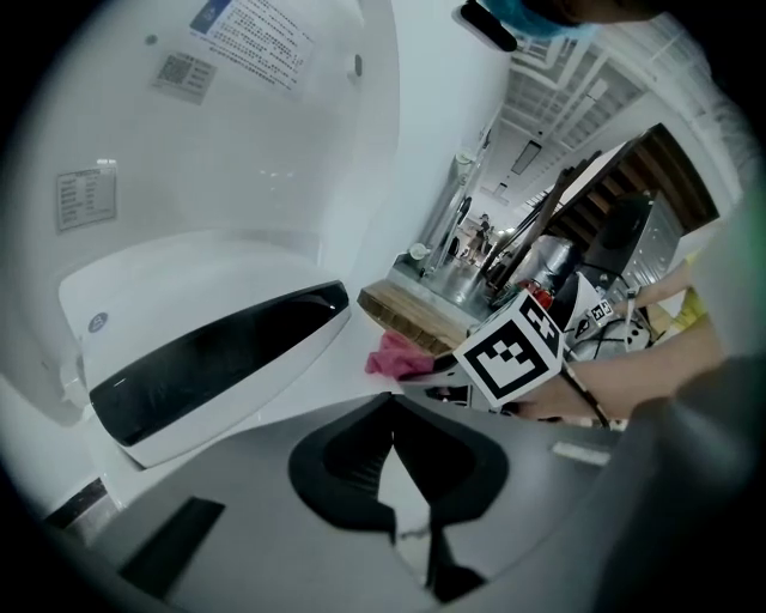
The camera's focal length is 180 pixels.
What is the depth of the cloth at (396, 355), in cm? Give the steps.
Physical span ≈ 8.6 cm
Endpoints: (375, 350), (434, 365)
Span in pixels = √((434 - 375)² + (365 - 350)²) = 61 px
Distance = focal length × physical span / span in pixels = 180 × 8.6 / 61 = 25.4 cm
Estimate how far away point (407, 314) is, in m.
1.032
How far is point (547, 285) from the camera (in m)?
1.608
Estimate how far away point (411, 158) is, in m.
0.621
